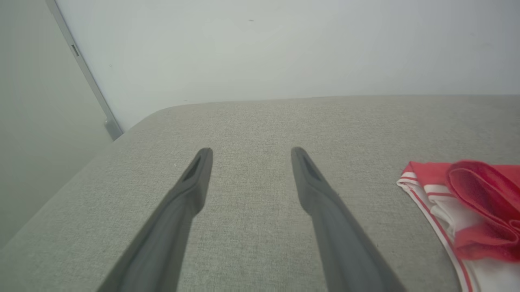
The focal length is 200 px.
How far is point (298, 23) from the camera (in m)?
0.55
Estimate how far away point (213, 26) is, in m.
0.58
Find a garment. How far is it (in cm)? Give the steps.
Position in the image: (467, 210)
Edge pixels: (458, 161), (458, 277)
Size in the image = 277 − 161 = 116 px
Physical size ≈ 9.6 cm
Depth = focal length × physical size ÷ size in the image = 200 × 9.6 ÷ 116 = 16.6 cm
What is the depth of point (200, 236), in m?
0.20
